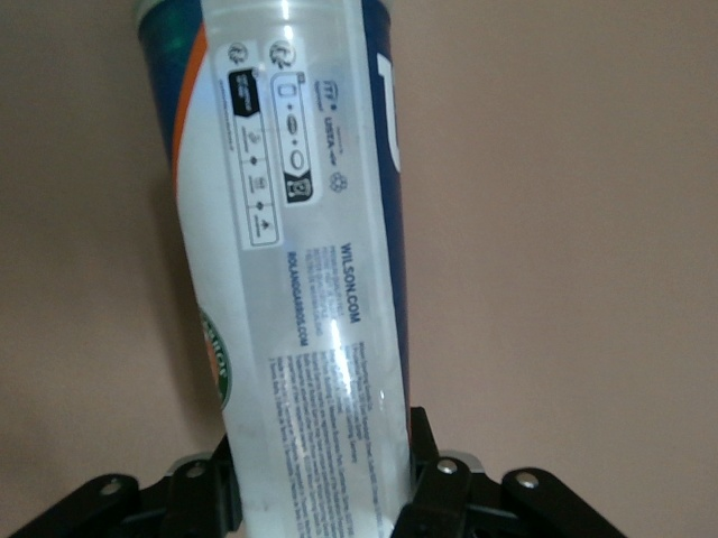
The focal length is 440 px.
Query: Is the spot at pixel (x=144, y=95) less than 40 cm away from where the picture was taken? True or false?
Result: True.
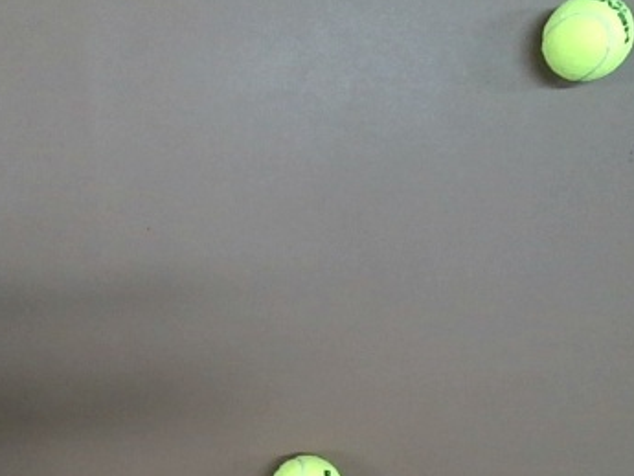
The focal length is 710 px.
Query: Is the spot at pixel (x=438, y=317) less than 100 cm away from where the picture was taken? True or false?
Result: True.
